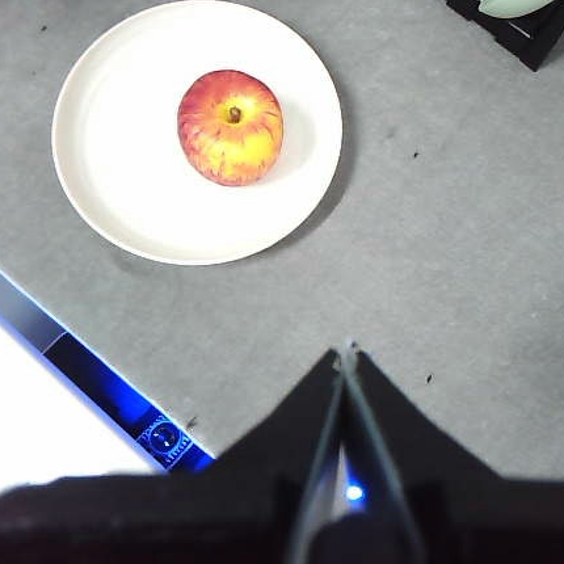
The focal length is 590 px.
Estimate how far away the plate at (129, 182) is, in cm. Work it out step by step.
Real size ≈ 20.1 cm
Edge pixels: (53, 132), (341, 132)
Size in the image = 341 − 53 = 288 px
Depth = focal length × real size / size in the image = 590 × 20.1 / 288 = 41.2 cm
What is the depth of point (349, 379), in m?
0.112
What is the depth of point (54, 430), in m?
0.384
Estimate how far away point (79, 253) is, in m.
0.417
